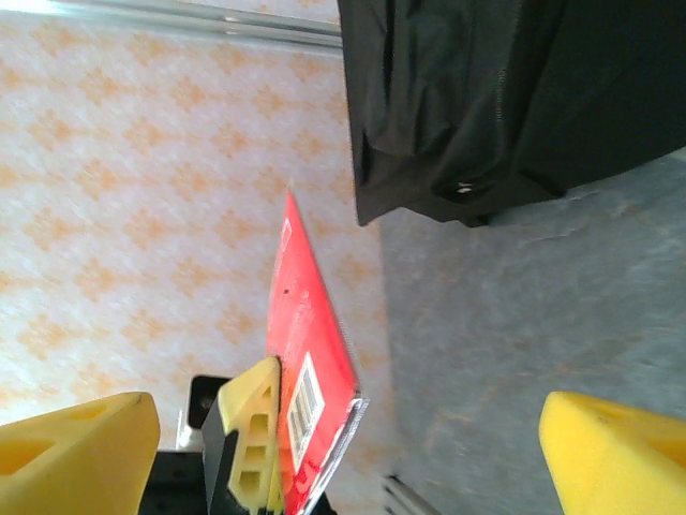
Can you tell how far the point at (197, 59) is from the camera?
A) 147.4 centimeters B) 66.0 centimeters C) 98.6 centimeters
B
ok so the point at (445, 388) and the point at (497, 394), which one is further away from the camera in this shot
A) the point at (497, 394) B) the point at (445, 388)
B
What's farther from the viewpoint: the point at (222, 42) or the point at (631, 201)?
A) the point at (222, 42) B) the point at (631, 201)
A
Which is more close to camera, the point at (193, 432) or the point at (245, 245)?
A) the point at (245, 245) B) the point at (193, 432)
B
